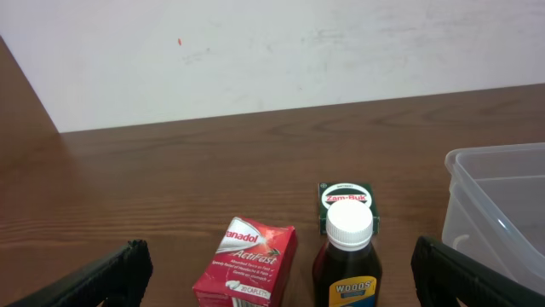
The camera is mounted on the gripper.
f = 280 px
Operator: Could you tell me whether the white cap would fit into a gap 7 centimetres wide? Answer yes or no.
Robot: Yes
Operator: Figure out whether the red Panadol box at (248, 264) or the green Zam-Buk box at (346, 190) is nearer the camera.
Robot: red Panadol box
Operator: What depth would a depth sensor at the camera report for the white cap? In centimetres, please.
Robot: 17.6
